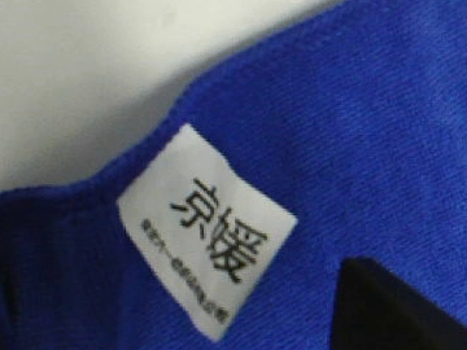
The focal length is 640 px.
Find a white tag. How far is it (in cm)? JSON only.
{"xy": [205, 230], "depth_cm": 12.9}
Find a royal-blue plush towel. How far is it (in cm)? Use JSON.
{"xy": [401, 122], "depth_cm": 14.2}
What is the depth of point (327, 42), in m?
0.137
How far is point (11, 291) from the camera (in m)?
0.122
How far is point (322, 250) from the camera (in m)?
0.139
